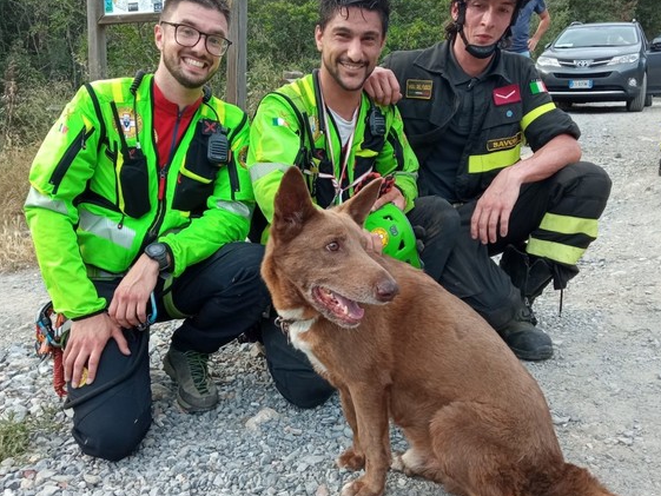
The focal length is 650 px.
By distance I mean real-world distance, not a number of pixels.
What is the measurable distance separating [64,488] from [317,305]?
1372 millimetres

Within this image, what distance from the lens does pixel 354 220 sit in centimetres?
280

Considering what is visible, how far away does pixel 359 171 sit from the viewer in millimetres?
3695

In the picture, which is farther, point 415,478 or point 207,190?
point 207,190

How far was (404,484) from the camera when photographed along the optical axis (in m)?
2.82

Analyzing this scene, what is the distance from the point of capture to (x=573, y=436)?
3.12 meters

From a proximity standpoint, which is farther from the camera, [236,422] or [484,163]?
[484,163]

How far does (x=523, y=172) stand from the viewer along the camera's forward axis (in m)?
3.75

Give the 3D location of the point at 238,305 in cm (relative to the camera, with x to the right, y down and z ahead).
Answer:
(-47, 30, 334)

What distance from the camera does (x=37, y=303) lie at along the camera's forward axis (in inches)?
191

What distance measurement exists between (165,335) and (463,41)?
2.68 m

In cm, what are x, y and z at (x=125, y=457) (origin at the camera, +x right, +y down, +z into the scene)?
(-95, 97, 299)

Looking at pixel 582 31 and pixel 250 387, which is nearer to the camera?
pixel 250 387

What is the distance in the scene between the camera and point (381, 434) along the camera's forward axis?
2.63 meters

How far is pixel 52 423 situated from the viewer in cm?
318

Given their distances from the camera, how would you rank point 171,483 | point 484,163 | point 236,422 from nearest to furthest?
point 171,483 → point 236,422 → point 484,163

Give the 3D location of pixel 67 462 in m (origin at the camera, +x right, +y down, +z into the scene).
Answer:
(-1.20, 0.98, 2.96)

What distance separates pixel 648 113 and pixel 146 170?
490 inches

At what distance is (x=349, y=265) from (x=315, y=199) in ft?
3.87

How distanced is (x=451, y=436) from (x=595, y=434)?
108cm

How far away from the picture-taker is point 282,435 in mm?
3178

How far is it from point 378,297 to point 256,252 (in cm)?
114

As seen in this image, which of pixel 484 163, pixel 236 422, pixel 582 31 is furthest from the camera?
pixel 582 31
